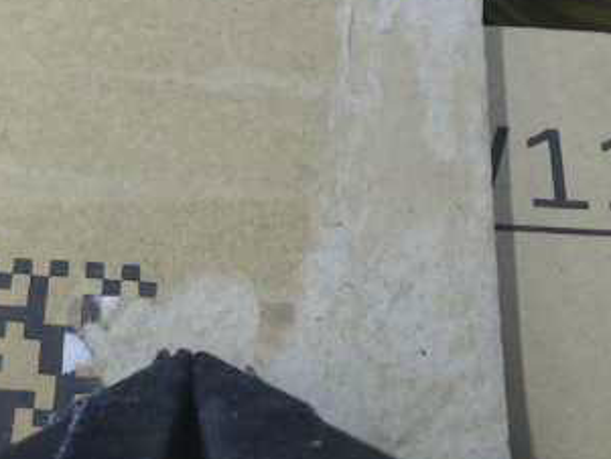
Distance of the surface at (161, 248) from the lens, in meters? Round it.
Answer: 0.18 m
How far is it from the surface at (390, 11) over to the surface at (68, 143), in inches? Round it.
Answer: 2 in
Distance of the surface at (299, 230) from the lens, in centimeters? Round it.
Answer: 18 cm
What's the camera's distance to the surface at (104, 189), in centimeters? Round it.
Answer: 18 cm
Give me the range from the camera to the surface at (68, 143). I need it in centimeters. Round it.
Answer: 19 cm
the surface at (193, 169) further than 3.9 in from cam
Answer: yes
